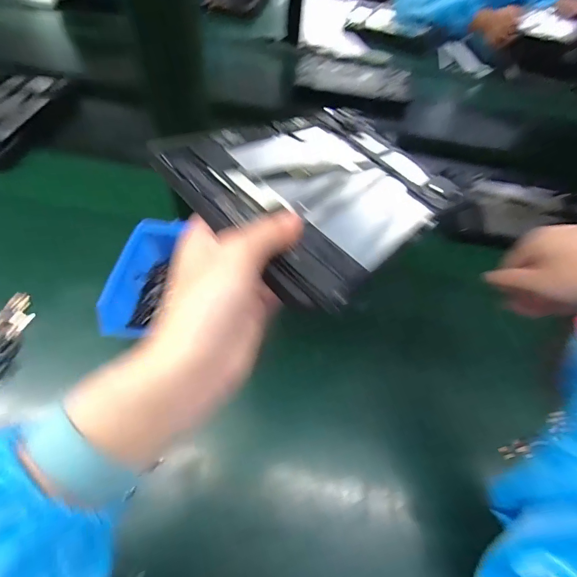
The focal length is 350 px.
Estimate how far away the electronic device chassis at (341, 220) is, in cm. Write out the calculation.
Endpoints: (173, 136), (341, 309)
True size ~ 18.9 cm
Size in the image = sqrt((341 - 173)**2 + (309 - 136)**2) = 241 px
Distance = focal length * true size / size in the image = 350 * 18.9 / 241 = 27.4 cm
